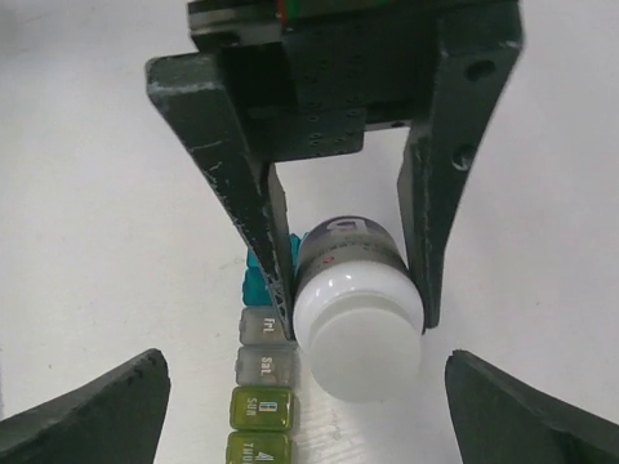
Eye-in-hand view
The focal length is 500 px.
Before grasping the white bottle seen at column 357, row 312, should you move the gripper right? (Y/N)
Y
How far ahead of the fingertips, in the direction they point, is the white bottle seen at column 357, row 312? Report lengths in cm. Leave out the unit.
1.9
